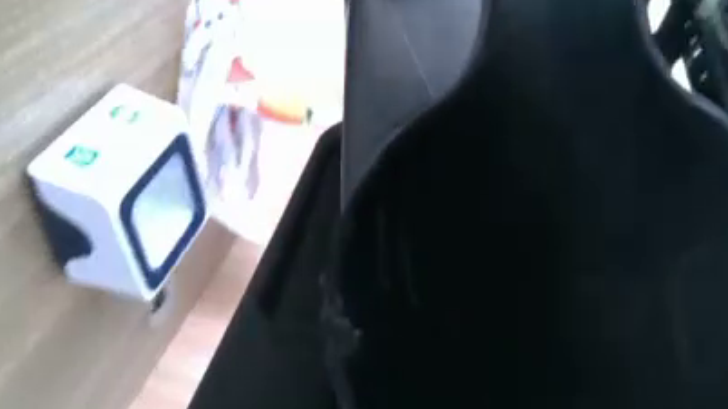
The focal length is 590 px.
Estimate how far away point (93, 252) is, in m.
0.383
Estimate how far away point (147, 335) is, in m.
0.597
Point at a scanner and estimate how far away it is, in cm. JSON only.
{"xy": [122, 190], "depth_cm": 35.6}
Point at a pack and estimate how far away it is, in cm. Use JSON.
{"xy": [267, 37], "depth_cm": 49.6}
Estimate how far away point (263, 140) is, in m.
0.556
